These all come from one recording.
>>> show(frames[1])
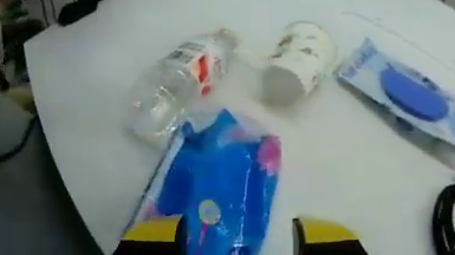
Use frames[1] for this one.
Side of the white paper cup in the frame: right.
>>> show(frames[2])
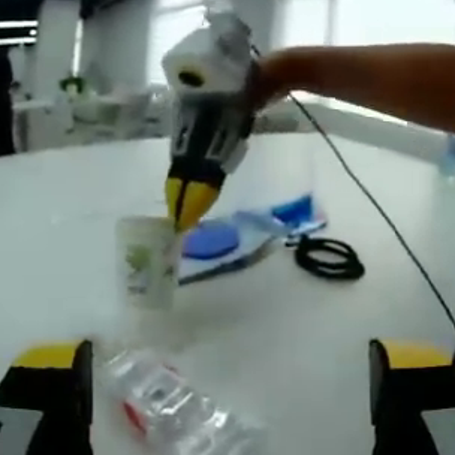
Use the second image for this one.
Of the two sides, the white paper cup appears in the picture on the left.
